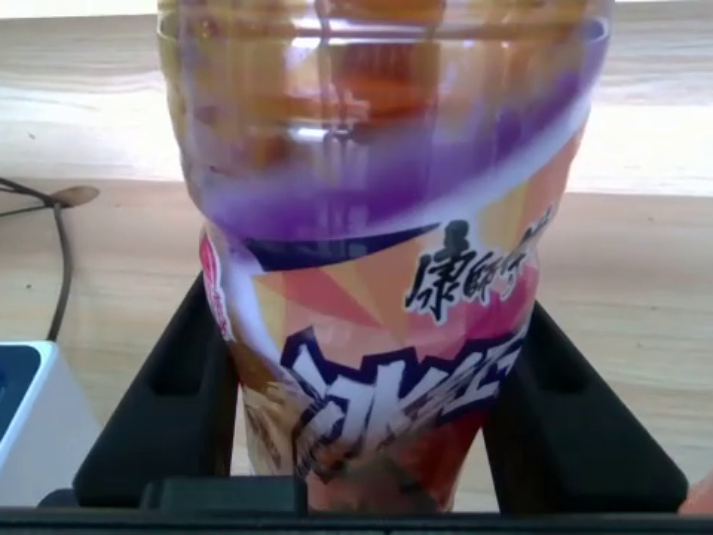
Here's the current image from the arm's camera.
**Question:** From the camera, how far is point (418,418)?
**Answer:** approximately 3.2 in

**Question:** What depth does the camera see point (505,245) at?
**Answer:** approximately 2.8 in

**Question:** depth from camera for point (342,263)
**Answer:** approximately 2.6 in

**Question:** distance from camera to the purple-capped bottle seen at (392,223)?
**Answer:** approximately 2.5 in

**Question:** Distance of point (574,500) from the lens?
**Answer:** approximately 2.6 in

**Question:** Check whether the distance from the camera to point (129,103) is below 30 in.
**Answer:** yes

